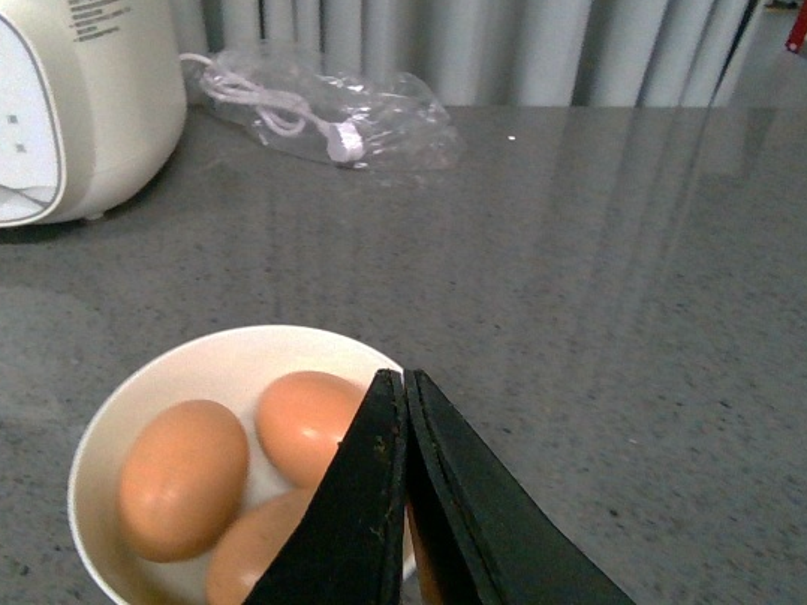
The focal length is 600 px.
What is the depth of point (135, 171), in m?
0.379
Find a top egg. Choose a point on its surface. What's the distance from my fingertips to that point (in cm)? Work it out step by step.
Where the fingertips would meet: at (384, 387), depth ~ 10.0 cm
Top egg: at (309, 406), depth ~ 20.4 cm
Forward = object depth - fingertip depth = 20.4 - 10.0 = 10.4 cm
Right of the fingertips ~ -1.8 cm
Down from the fingertips ~ 3.0 cm
Straight-line distance = sqrt(forward**2 + right**2 + down**2) = sqrt(10.4**2 + (-1.8)**2 + 3.0**2) = 11.0 cm
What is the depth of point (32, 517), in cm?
21.4
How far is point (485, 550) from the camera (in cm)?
6.2
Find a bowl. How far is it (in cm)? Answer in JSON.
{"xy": [228, 366], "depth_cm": 22.7}
